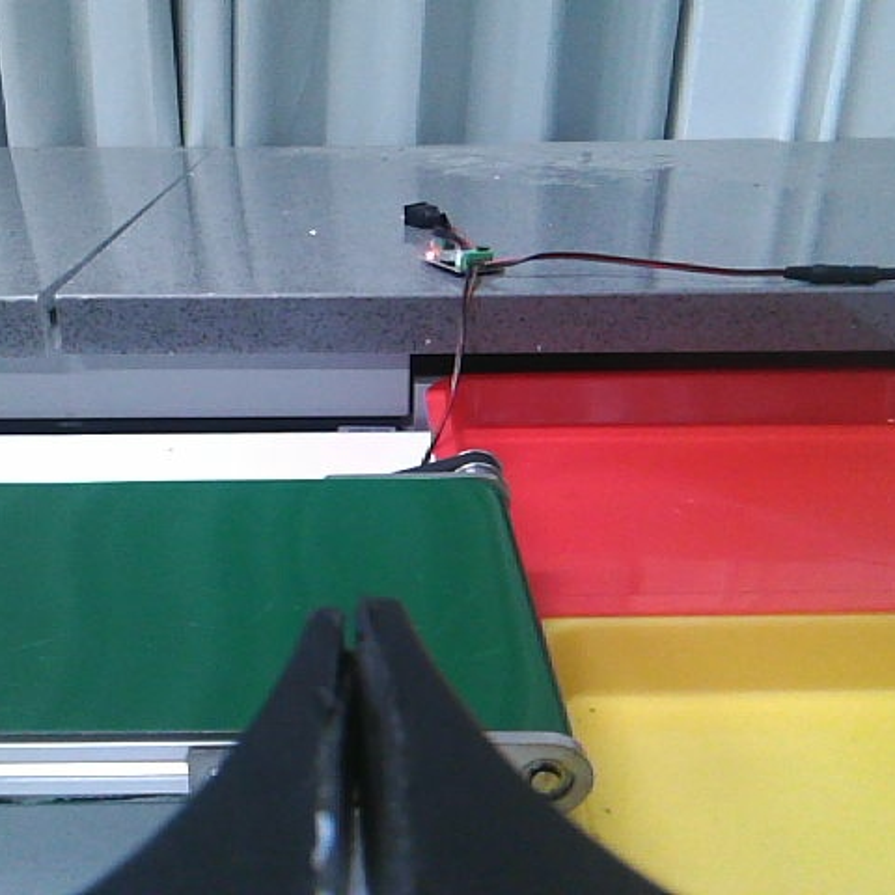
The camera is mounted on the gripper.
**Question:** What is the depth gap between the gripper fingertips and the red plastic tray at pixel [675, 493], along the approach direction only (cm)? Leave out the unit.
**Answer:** 38

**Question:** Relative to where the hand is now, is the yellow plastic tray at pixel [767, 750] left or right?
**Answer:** right

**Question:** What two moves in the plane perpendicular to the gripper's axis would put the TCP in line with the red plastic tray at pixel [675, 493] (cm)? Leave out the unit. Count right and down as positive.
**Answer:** +18, +15

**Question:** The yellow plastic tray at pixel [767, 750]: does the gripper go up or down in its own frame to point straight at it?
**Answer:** down

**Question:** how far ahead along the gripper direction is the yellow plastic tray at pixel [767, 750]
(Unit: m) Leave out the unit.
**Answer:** 0.18

